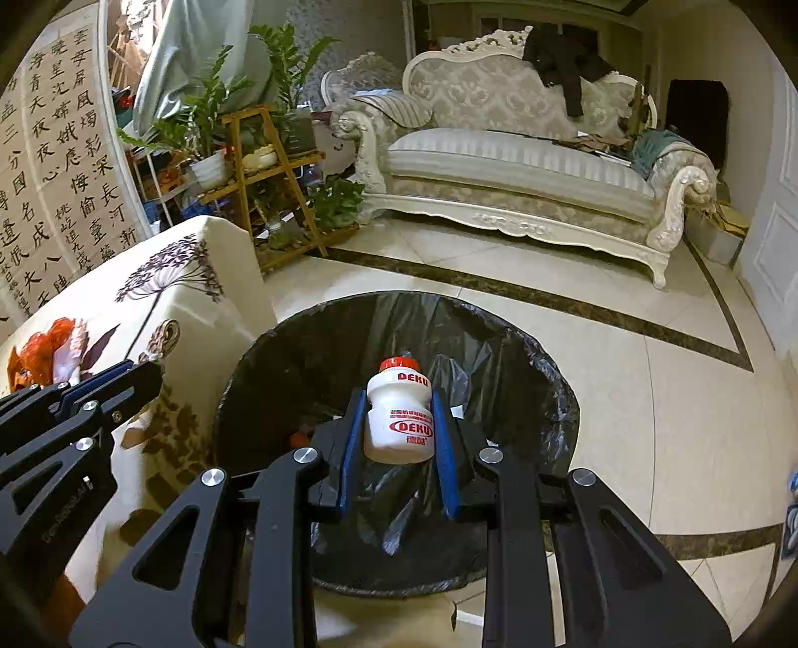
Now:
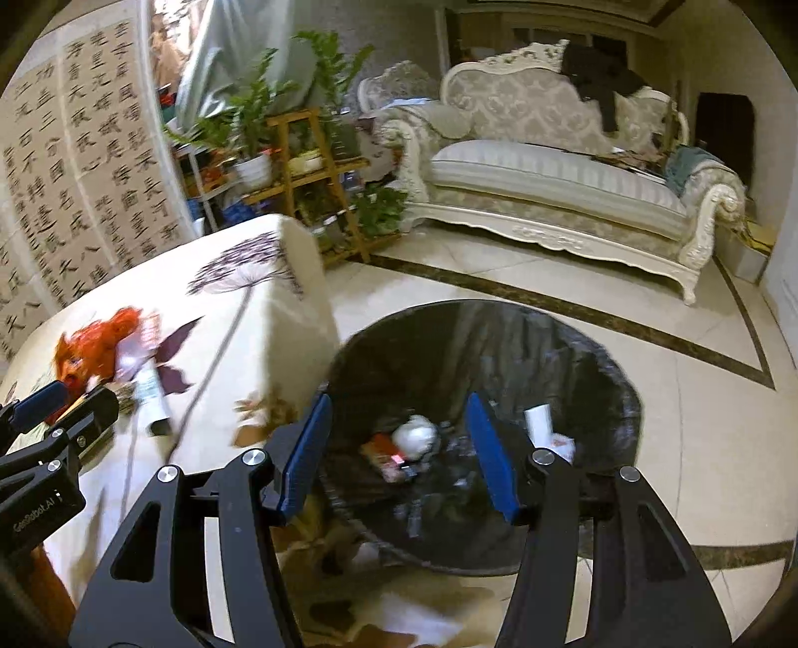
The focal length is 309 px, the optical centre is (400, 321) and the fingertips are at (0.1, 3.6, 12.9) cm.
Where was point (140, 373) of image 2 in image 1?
[69, 380]
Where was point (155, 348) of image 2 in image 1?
[80, 356]
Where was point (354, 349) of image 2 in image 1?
[262, 349]
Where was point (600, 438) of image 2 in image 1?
[534, 441]
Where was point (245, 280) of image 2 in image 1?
[158, 285]
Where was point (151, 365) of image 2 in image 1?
[77, 373]
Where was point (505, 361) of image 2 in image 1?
[427, 354]
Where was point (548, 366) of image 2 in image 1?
[477, 359]
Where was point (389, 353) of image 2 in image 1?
[303, 350]
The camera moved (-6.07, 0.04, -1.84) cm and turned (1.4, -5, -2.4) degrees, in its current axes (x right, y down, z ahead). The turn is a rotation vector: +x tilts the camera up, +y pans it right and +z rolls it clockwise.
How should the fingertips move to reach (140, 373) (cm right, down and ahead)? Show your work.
In image 1: (69, 380)
Lens distortion: too large to triangulate
Depth by eye: about 18.3 cm
Right of the camera: about -21.3 cm
Down from the camera: about 4.2 cm
Offset = (right, down, depth) - fingertips = (-21.3, 4.2, 18.3) - (0.1, 3.6, 12.9) = (-21.4, 0.6, 5.4) cm
Between the fingers? no
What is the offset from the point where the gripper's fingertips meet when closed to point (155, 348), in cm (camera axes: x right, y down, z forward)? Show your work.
In image 1: (80, 356)
Lens distortion: too large to triangulate
Depth by eye: about 18.6 cm
Right of the camera: about -19.3 cm
Down from the camera: about 2.1 cm
Offset = (right, down, depth) - fingertips = (-19.3, 2.1, 18.6) - (0.1, 3.6, 12.9) = (-19.4, -1.5, 5.7) cm
Between the fingers? no
